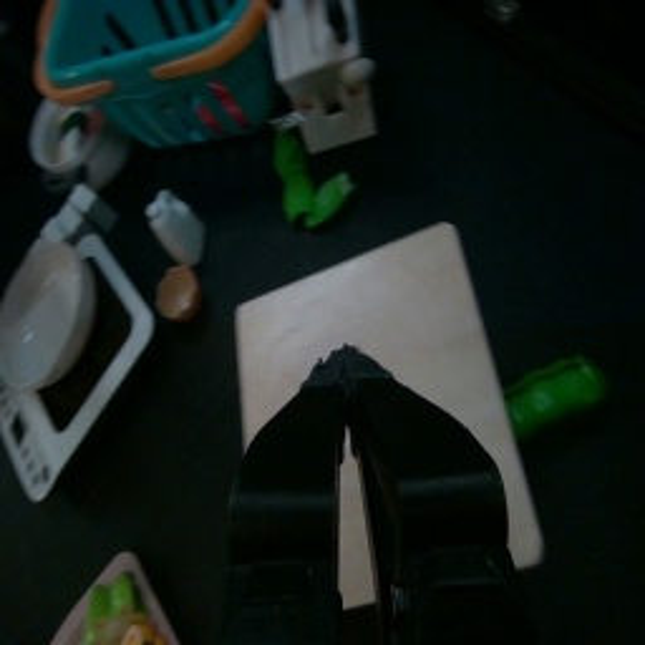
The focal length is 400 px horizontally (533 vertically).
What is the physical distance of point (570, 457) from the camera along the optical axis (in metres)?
0.284

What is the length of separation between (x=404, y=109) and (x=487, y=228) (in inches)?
5.63

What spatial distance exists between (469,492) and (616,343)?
29.9 cm

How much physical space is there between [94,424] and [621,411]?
1.507ft

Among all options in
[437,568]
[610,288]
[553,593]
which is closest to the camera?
[437,568]

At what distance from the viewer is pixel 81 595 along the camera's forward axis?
0.357 meters

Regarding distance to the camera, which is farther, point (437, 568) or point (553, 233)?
point (553, 233)

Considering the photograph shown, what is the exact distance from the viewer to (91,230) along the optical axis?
491mm

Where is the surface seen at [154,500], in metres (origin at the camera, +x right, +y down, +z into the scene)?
(-0.159, 0.126, 0.368)

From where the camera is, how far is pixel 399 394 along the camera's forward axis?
0.340 feet

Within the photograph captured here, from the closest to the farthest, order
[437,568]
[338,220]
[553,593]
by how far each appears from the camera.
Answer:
[437,568] → [553,593] → [338,220]

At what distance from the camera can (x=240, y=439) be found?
1.189 feet

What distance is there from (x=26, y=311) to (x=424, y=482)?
521mm

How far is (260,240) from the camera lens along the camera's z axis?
16.80 inches

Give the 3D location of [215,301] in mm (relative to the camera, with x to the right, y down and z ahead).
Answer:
(-116, -16, 419)

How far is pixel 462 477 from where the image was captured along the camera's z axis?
2.88 inches

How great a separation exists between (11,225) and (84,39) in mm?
244

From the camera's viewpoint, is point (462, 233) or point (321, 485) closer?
point (321, 485)

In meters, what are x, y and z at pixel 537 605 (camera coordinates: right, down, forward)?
(0.143, 0.143, 0.263)

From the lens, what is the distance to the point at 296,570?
70 millimetres

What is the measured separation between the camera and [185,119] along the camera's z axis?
46.1cm

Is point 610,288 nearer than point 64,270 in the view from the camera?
Yes

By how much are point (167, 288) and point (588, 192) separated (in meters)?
0.409
